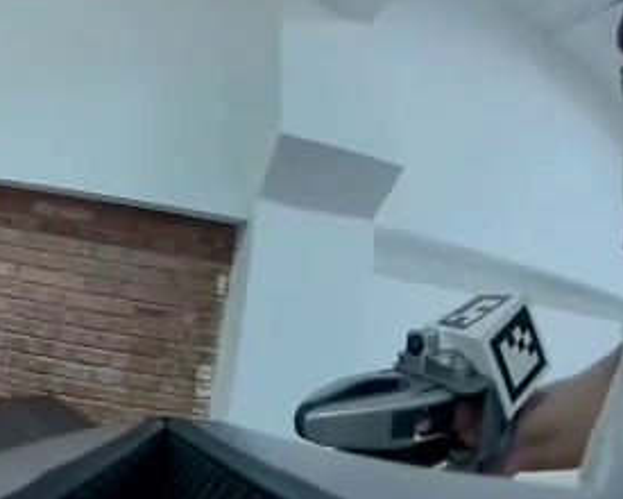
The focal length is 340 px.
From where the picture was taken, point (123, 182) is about 88.2 centimetres away.
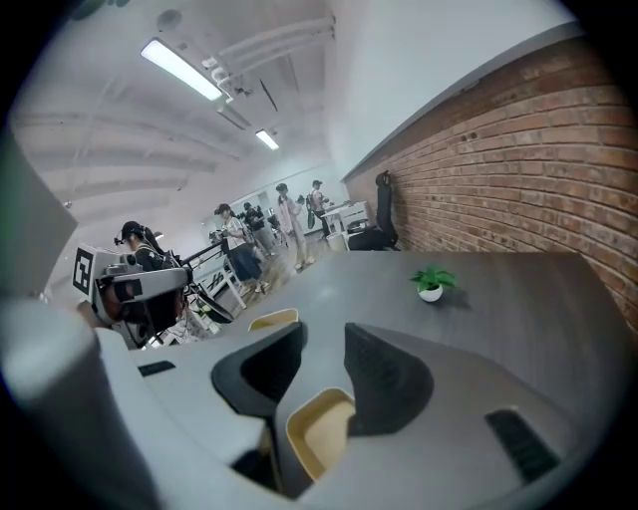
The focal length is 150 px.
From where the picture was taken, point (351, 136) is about 188.2 centimetres away.
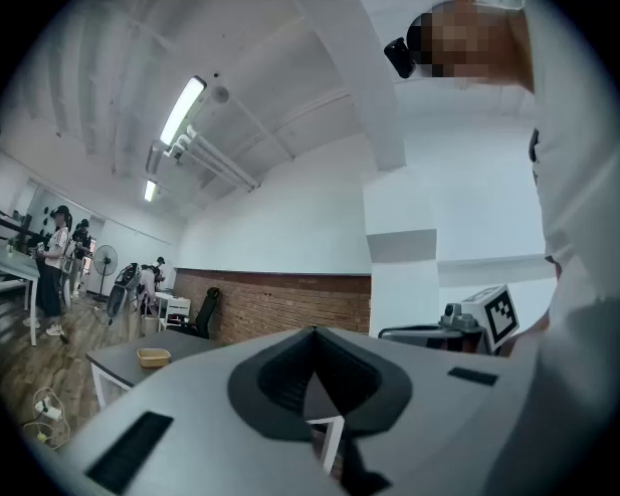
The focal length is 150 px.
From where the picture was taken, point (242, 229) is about 206.5 centimetres away.
